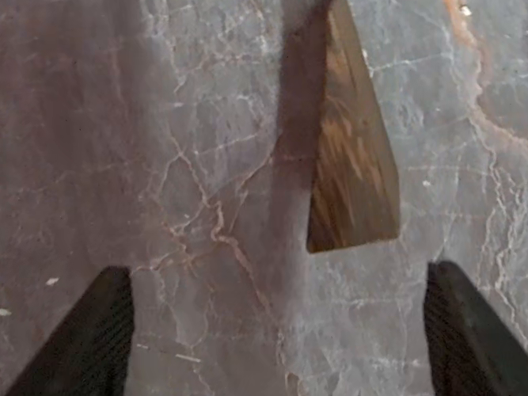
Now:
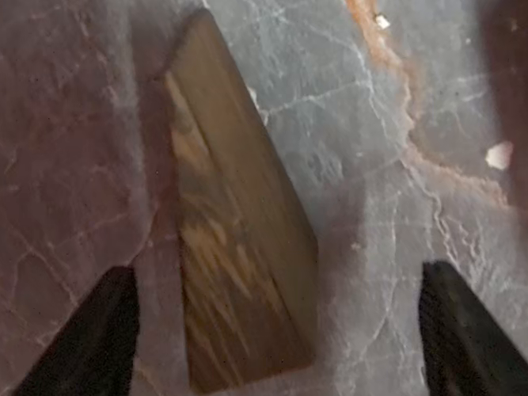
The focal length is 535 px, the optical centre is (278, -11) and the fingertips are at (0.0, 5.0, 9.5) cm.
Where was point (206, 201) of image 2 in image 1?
[341, 102]
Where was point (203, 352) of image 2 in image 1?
[321, 217]
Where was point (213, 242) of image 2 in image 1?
[341, 133]
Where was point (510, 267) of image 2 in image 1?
out of view
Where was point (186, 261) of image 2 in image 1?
[320, 145]
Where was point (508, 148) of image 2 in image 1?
out of view
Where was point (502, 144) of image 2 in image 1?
out of view
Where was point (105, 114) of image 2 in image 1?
[255, 56]
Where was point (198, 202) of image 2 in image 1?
[336, 102]
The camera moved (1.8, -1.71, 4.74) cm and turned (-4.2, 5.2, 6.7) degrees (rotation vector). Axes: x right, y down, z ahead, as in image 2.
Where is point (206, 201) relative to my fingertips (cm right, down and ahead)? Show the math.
Same point in image 1: (341, 102)
Lens distortion: small
Corrected for the turn = (341, 102) rotated by (4.2, -5.2, -6.7) degrees = (302, 56)
Disparity in y = 56 − 201 = -145 px
Pixels from centre = 56 − (-11) = 67 px
Depth = (focal length × move down − pixels from centre × move ahead) ÷ disparity = (535 × (-1.71) − 67 × 4.74) ÷ (-145) = (-914.85 − 317.58) ÷ (-145) = -1232.43 ÷ (-145) = 8.5 cm
Right of the camera ≈ -1.2 cm
Down from the camera ≈ 3.2 cm
Offset = (right, down, depth) − fingertips = (-1.2, 3.2, 8.5) − (0.0, 5.0, 9.5) = (-1.2, -1.8, -1.0) cm
Between the fingers? no
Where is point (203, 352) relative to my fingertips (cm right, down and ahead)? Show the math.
Same point in image 1: (321, 217)
Lens distortion: small
Corrected for the turn = (321, 217) rotated by (4.2, -5.2, -6.7) degrees = (295, 168)
Disparity in y = 168 − 352 = -184 px
Pixels from centre = 168 − (-11) = 179 px
Depth = (focal length × move down − pixels from centre × move ahead) ÷ disparity = (535 × (-1.71) − 179 × 4.74) ÷ (-184) = (-914.85 − 848.46) ÷ (-184) = -1763.31 ÷ (-184) = 9.6 cm
Right of the camera ≈ -1.4 cm
Down from the camera ≈ 6.1 cm
Offset = (right, down, depth) − fingertips = (-1.4, 6.1, 9.6) − (0.0, 5.0, 9.5) = (-1.4, 1.1, 0.1) cm
Between the fingers? yes
